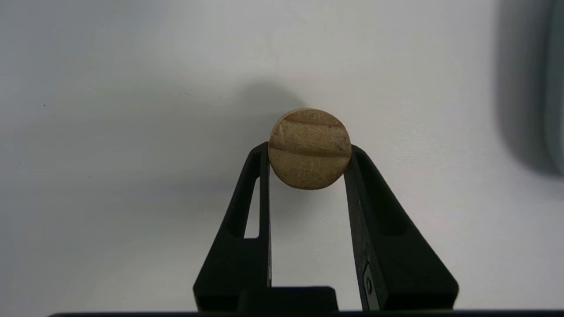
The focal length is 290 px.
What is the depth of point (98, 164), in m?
0.147
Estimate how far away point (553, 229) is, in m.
0.158
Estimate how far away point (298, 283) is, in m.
0.161
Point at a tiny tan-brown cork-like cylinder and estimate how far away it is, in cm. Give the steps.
Location: (310, 150)
Opposite edges: (268, 149), (351, 149)
Apparent size = 351 - 268 = 83 px
Physical size ≈ 3.2 cm
Distance = focal length · physical size / apparent size = 290 · 3.2 / 83 = 11.2 cm
